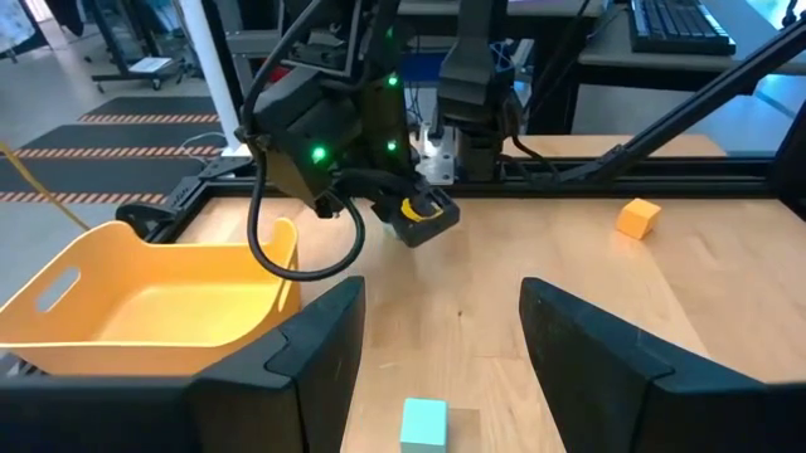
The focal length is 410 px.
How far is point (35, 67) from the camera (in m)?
4.422
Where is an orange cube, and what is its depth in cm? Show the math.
Location: (639, 213)
Endpoints: (629, 234), (645, 200)
Apparent size = √((645 − 629)² + (234 − 200)²) = 38 px
Actual size ≈ 4.1 cm
Depth = focal length × actual size ÷ apparent size = 410 × 4.1 ÷ 38 = 44.2 cm
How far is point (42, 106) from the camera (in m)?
3.528
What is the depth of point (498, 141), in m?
0.483
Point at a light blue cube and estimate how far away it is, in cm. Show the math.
Location: (423, 429)
Endpoints: (402, 425), (446, 426)
Apparent size = √((446 − 402)² + (426 − 425)²) = 44 px
Actual size ≈ 2.9 cm
Depth = focal length × actual size ÷ apparent size = 410 × 2.9 ÷ 44 = 27.0 cm
